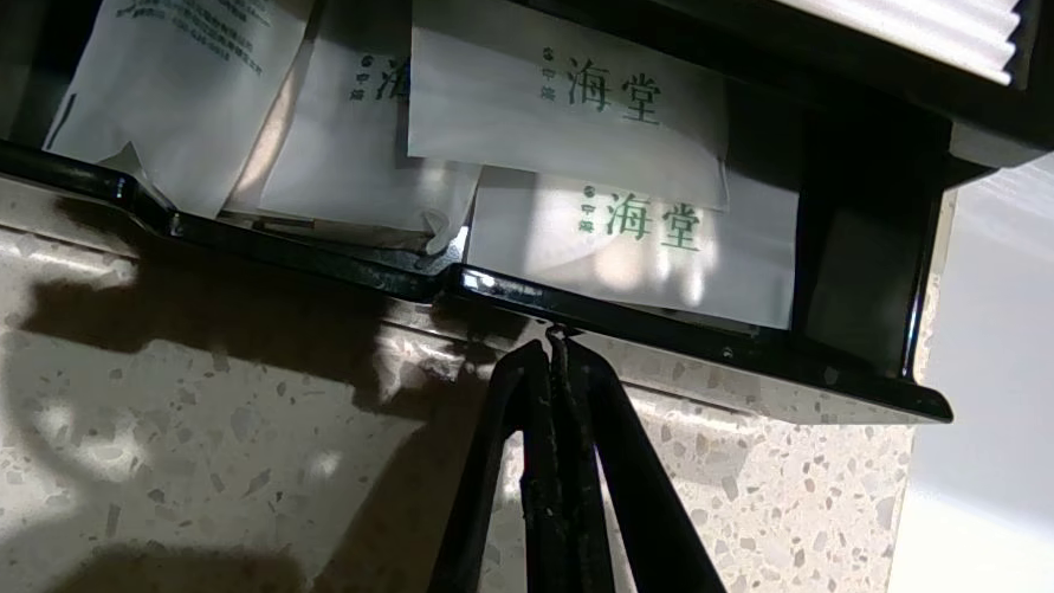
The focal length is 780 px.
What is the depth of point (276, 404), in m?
0.157
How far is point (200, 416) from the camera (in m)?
0.154
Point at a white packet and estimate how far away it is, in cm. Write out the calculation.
Location: (547, 98)
Edge pixels: (413, 64), (725, 120)
Size in the image = sqrt((725 - 413)**2 + (120 - 64)**2) = 317 px
Physical size ~ 5.9 cm
Distance from the camera = focal length * physical size / size in the image = 780 * 5.9 / 317 = 14.5 cm
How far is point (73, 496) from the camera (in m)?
0.148
